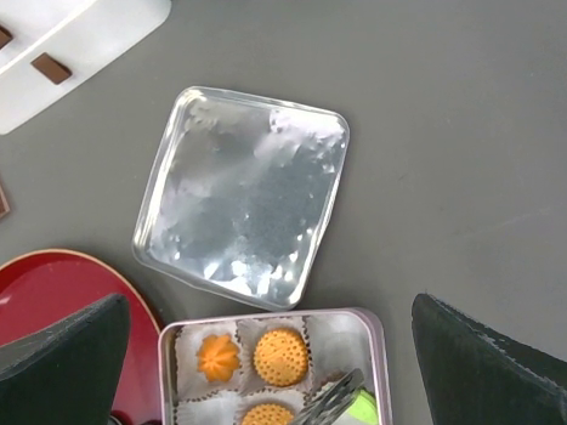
Input: Tell me if the orange flower cookie at (217, 353) would slide into a 7 centimetres opening without touching the sides.
Output: yes
Input: which of the orange flower cookie at (217, 353) and the red plate does the camera see from farther away
Output: the red plate
